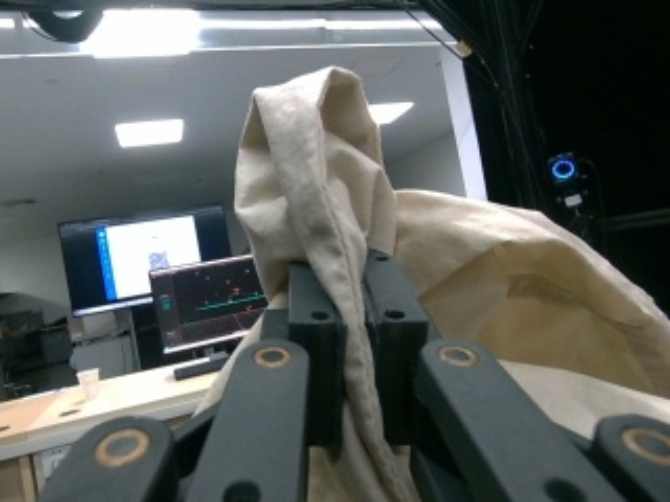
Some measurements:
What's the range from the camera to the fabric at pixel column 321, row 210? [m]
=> That's 0.096 metres.
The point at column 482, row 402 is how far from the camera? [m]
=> The point at column 482, row 402 sits about 0.063 metres away.
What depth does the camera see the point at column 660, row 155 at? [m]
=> 1.234 metres.
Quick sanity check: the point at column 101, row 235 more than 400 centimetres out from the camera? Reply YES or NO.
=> YES
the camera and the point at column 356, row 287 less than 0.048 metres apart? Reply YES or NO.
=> NO
